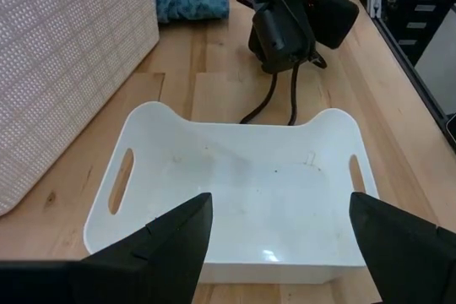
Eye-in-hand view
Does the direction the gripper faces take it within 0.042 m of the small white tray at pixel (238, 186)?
No

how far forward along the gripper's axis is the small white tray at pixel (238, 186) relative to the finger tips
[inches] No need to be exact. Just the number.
6

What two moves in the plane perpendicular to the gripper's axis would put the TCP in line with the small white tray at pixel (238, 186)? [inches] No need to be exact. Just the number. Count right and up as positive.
(-1, -3)

